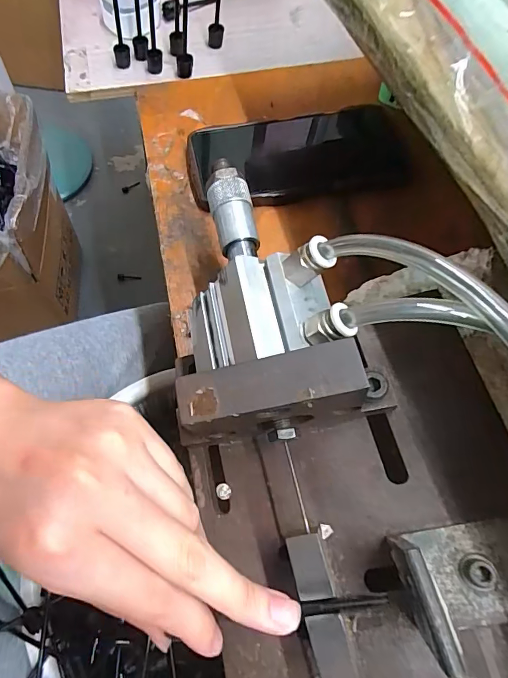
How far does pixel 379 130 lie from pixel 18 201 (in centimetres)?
53.7

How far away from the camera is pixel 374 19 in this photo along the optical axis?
0.205m

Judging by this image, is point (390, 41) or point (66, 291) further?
point (66, 291)

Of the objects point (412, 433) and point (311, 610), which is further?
point (412, 433)

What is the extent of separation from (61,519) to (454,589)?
0.524 ft

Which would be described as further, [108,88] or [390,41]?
[108,88]

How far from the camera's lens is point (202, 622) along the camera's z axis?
0.151 metres

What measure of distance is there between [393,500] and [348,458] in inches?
0.98

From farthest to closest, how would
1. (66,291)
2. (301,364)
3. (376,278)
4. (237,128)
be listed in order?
(66,291), (237,128), (376,278), (301,364)

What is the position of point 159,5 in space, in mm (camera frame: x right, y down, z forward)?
(-98, -329, 382)

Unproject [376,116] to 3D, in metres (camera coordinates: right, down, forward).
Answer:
(0.096, -0.190, 0.367)

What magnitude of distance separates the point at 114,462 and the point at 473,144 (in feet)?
0.585

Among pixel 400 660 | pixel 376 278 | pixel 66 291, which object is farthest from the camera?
pixel 66 291

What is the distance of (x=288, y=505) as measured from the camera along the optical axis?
8.15 inches

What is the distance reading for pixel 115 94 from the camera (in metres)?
0.366

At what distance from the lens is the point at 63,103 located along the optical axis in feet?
3.624

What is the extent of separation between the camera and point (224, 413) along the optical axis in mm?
156

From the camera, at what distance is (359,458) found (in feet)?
0.692

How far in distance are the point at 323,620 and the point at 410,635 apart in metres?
0.046

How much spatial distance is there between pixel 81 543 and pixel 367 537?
5.18 inches

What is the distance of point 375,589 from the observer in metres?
0.193

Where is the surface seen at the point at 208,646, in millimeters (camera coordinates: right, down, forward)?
(-20, 116, 156)

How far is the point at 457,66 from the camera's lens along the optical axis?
180mm
